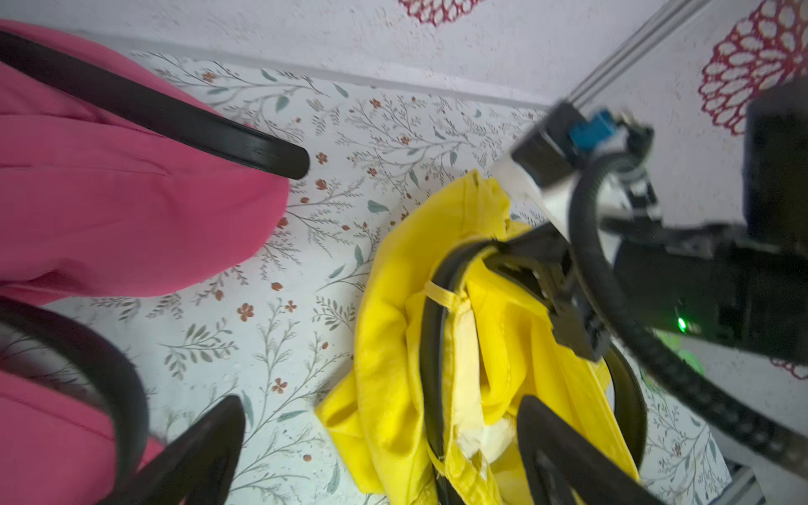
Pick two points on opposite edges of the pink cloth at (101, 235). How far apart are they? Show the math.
True span ~ 14.3 cm
Edges: (78, 295), (145, 129)
Apparent span = sqrt((145 - 78)**2 + (295 - 129)**2) = 179 px
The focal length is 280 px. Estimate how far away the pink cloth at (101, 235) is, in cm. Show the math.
Distance from the camera = focal length * true span / apparent span = 280 * 14.3 / 179 = 22.4 cm
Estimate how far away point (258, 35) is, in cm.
39.6
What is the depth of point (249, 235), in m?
0.278
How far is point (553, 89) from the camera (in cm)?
62.8
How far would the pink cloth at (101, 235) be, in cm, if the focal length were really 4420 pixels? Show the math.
Distance from the camera = focal length * true span / apparent span = 4420 * 14.3 / 179 = 353.1 cm
